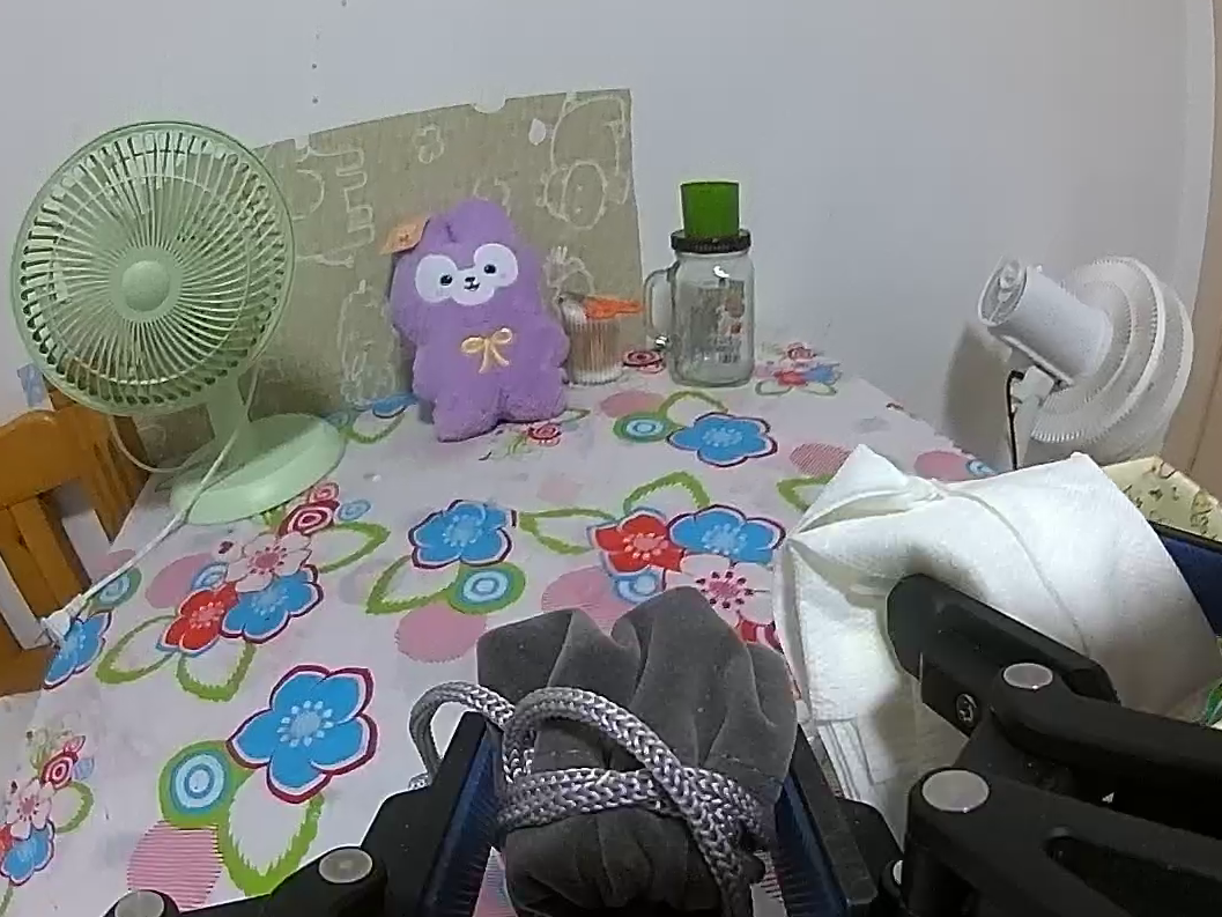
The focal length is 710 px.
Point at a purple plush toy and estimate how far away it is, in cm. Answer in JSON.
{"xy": [466, 302], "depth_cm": 57.2}
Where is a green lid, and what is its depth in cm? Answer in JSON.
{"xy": [710, 202], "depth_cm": 56.2}
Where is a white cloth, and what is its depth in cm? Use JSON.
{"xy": [1051, 541], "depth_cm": 11.7}
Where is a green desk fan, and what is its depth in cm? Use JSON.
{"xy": [152, 271], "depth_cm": 36.5}
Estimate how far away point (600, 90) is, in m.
0.60
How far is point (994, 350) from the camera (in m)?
0.90
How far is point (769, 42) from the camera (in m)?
0.60
